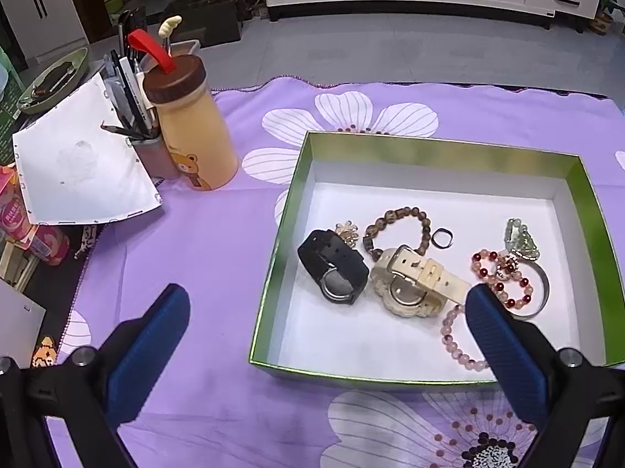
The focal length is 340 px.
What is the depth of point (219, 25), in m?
1.466
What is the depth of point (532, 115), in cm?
41.9
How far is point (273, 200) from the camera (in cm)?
35.1
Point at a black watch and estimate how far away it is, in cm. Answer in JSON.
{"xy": [333, 264], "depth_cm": 23.4}
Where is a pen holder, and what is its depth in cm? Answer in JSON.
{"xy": [156, 159], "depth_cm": 34.7}
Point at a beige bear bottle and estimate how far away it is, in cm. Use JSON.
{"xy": [191, 127], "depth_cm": 30.5}
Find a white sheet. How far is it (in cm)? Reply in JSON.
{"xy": [79, 165], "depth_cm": 30.7}
